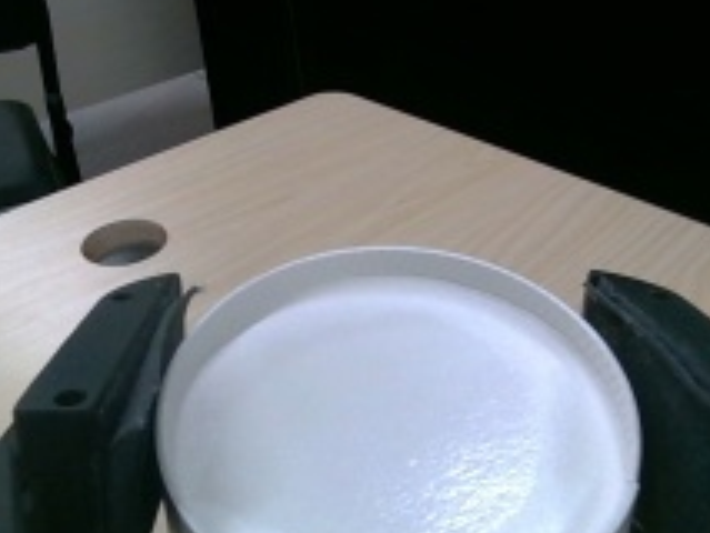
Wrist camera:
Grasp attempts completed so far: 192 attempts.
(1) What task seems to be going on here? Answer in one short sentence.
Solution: A gripper seems to be grasping a round white object at a table.
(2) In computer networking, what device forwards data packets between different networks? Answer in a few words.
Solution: A router
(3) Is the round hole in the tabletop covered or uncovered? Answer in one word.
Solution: Uncovered
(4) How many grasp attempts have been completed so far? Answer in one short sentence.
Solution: So far, 192 grasp attempts have been completed.
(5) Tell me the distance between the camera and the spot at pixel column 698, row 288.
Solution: approximately 38.3 centimetres
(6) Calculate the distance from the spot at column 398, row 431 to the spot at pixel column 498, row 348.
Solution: approximately 1.8 centimetres
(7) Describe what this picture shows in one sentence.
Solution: A round white object with a raised rim sits between two dark gripper fingers, with a light wood-look table behind it and part of a dark chair at the left.
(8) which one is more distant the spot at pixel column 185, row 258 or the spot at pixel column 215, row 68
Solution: the spot at pixel column 215, row 68
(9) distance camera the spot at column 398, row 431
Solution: approximately 8.2 centimetres
